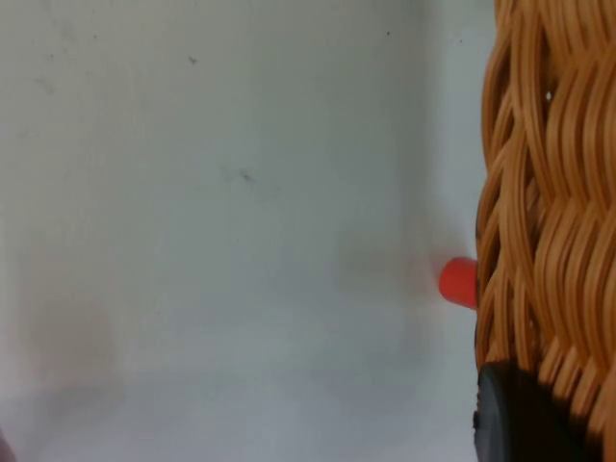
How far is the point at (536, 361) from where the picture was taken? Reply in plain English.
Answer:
The distance from the camera to the point at (536, 361) comes out to 9.2 cm.
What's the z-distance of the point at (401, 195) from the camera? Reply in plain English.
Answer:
From the lens, the point at (401, 195) is about 34.1 cm away.
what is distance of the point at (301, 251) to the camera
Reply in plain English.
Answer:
The camera is separated from the point at (301, 251) by 31.7 cm.
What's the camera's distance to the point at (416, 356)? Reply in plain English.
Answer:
The estimated depth of the point at (416, 356) from the camera is 35.8 cm.
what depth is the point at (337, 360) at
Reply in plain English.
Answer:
The camera sees the point at (337, 360) at a depth of 33.4 cm.
